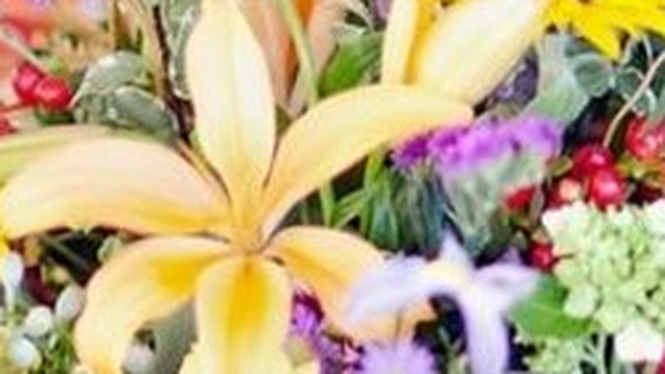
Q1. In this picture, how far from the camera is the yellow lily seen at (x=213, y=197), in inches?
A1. 52.5 inches

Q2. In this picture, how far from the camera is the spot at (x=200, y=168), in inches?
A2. 53.2 inches

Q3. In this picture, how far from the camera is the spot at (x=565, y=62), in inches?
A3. 52.7 inches

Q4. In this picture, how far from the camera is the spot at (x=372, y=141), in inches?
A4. 51.8 inches

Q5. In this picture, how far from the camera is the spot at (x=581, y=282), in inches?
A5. 51.4 inches

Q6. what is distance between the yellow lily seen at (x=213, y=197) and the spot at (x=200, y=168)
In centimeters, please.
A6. 1.9 centimeters

